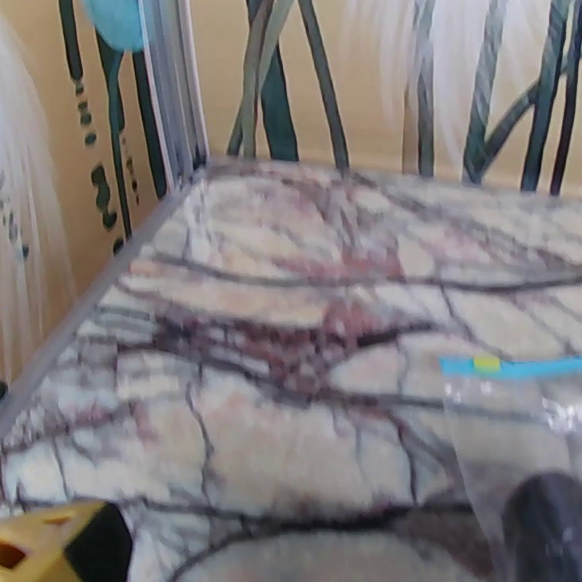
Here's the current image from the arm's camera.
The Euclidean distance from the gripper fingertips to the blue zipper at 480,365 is 221 millimeters.
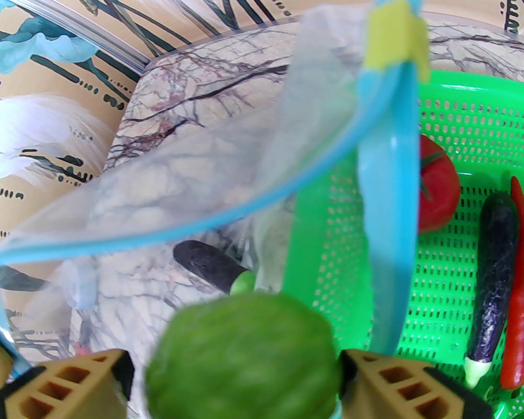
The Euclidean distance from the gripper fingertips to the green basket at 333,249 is 108 millimeters.
